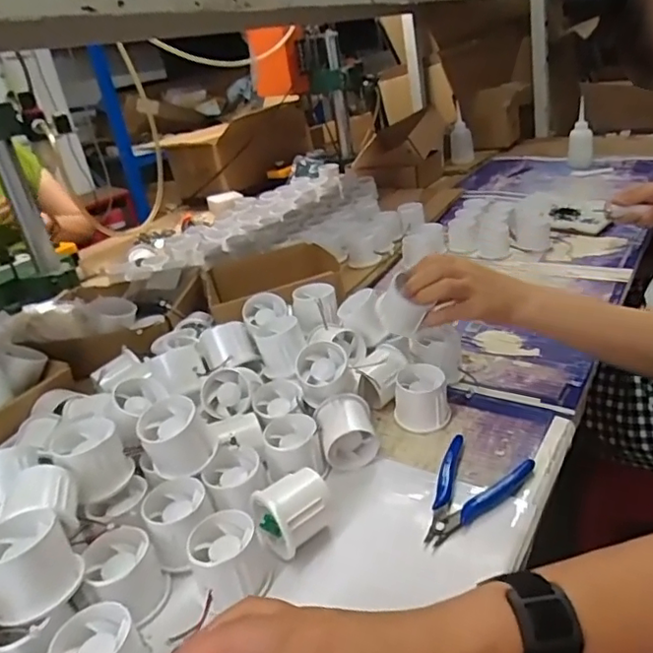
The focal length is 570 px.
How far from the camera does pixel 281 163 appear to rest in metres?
1.707

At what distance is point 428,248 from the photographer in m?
0.986

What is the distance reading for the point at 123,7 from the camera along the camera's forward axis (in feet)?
1.958

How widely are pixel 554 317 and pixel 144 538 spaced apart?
17.02 inches

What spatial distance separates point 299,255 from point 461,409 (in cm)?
43.6

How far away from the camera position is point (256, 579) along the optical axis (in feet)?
1.518

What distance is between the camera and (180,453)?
1.660ft

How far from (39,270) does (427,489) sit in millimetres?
920

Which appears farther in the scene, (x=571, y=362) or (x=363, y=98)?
(x=363, y=98)

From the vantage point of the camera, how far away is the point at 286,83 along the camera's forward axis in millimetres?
1536

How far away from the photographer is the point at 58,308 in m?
0.873

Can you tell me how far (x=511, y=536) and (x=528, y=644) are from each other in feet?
0.533

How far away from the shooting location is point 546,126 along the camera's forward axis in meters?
1.842

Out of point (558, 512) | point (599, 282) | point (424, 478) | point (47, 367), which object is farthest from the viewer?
point (558, 512)

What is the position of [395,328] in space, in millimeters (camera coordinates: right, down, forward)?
(77, 1, 626)

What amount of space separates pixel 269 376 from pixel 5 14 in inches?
16.67

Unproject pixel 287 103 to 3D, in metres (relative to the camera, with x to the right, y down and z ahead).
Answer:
(-0.117, -0.674, 1.684)

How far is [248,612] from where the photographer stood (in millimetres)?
332

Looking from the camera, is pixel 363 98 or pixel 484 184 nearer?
pixel 484 184

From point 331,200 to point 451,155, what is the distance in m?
0.510

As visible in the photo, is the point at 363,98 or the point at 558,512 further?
the point at 363,98

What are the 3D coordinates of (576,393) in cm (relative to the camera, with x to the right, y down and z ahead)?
(26.6, 7.0, 59.2)

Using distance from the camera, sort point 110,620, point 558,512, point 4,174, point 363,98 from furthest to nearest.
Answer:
point 363,98
point 4,174
point 558,512
point 110,620
